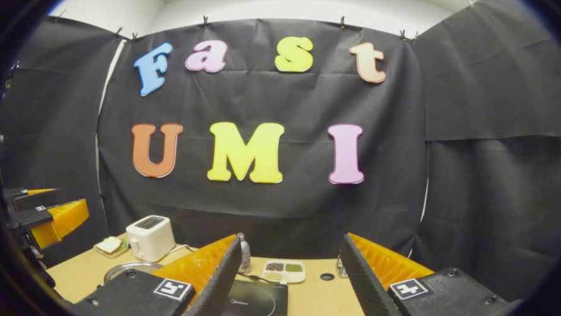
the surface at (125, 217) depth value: 818 mm
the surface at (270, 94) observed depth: 862 mm
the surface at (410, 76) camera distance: 792 mm
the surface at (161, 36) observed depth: 877 mm
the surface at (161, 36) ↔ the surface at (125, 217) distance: 1229 mm
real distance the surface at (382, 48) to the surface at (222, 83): 855 mm
